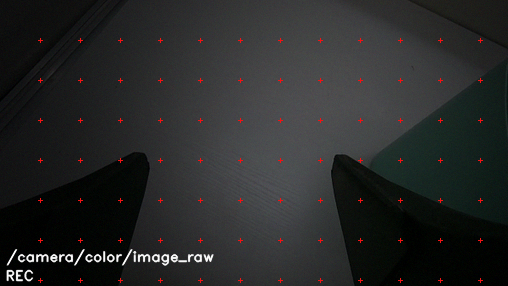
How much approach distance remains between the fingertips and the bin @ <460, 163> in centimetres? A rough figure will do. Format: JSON {"result_cm": 9}
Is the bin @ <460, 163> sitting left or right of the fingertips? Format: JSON {"result": "right"}
